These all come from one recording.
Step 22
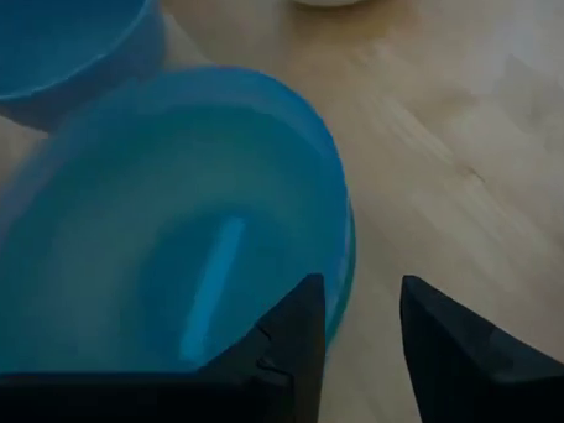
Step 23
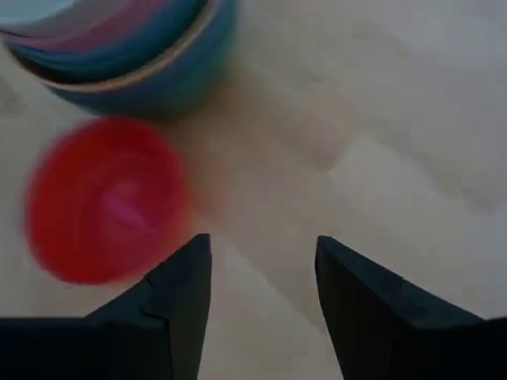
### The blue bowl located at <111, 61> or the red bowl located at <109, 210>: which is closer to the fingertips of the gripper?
the blue bowl

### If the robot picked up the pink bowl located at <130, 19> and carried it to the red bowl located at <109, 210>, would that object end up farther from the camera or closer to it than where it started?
farther

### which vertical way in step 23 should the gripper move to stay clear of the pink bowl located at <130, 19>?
down

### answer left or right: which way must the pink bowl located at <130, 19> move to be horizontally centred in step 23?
right

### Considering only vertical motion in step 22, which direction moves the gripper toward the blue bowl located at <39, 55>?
up

